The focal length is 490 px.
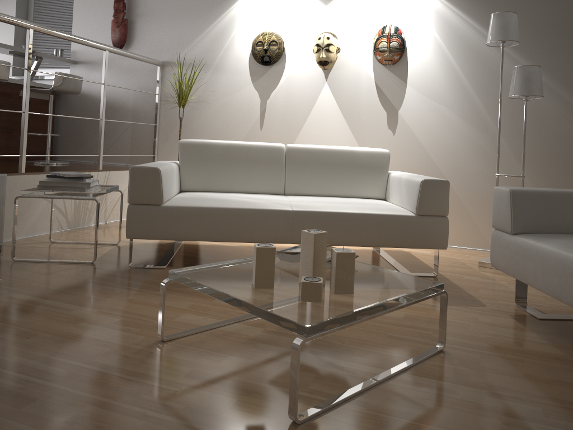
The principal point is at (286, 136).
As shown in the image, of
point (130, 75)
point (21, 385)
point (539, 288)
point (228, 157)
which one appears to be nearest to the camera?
point (21, 385)

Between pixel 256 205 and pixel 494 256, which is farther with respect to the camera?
pixel 256 205

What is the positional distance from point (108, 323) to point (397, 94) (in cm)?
284

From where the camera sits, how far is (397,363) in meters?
1.68

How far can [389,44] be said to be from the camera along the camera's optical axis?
397cm

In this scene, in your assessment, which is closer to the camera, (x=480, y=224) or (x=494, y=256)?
(x=494, y=256)

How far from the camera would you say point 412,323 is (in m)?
2.07

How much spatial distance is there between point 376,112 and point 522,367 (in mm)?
2572

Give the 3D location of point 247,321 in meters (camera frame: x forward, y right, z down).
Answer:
(2.00, -0.16, 0.76)

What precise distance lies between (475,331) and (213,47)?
3.42 metres

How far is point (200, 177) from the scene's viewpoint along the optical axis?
3242 millimetres

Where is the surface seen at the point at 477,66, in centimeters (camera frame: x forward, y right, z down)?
(380, 148, -54)

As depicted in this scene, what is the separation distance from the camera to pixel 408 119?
3.97 metres

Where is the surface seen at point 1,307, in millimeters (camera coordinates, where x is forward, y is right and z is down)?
(2024, -1175, 706)

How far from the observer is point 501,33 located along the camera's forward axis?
3.17m

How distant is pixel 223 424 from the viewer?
1263 millimetres

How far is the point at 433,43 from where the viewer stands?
3.92 metres

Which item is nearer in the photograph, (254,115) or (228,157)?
(228,157)

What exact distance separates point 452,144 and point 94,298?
9.16 feet

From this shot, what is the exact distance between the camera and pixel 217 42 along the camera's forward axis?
4.62 meters

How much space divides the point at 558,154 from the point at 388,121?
1.26 metres

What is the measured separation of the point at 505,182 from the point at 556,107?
2.15ft

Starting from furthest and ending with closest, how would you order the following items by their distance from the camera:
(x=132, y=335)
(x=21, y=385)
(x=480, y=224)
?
(x=480, y=224)
(x=132, y=335)
(x=21, y=385)
